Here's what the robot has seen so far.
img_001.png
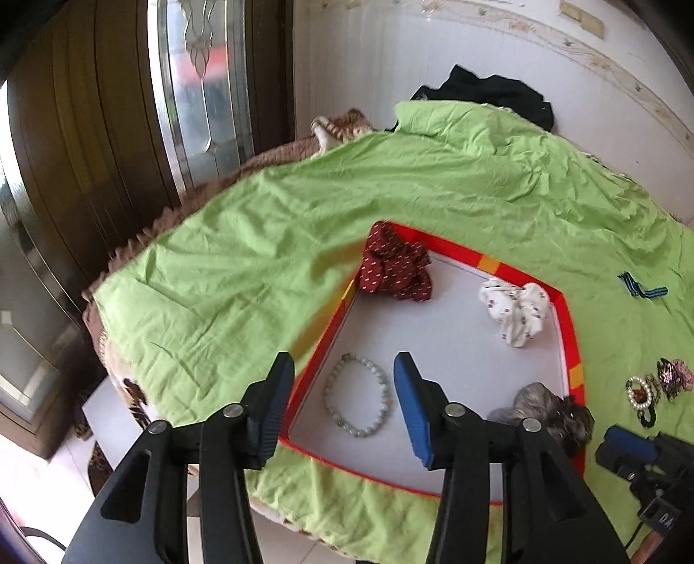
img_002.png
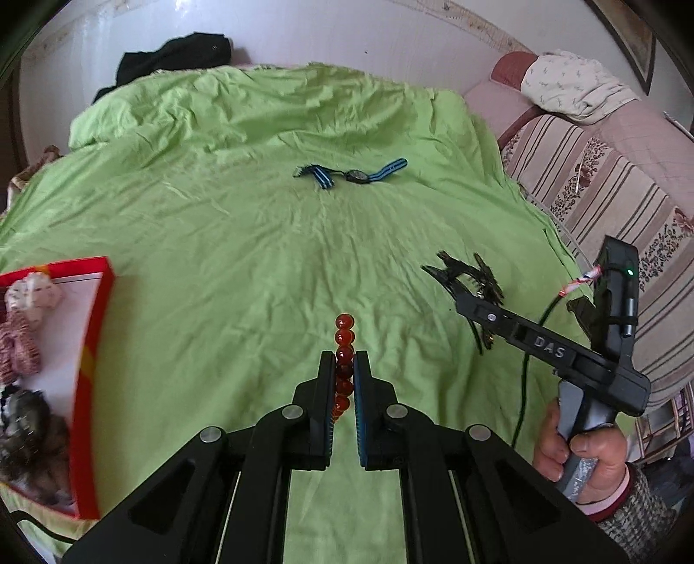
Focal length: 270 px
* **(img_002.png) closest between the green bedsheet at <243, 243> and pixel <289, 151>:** the green bedsheet at <243, 243>
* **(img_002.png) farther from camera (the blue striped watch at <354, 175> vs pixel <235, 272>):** the blue striped watch at <354, 175>
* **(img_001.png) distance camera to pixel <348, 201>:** 367 mm
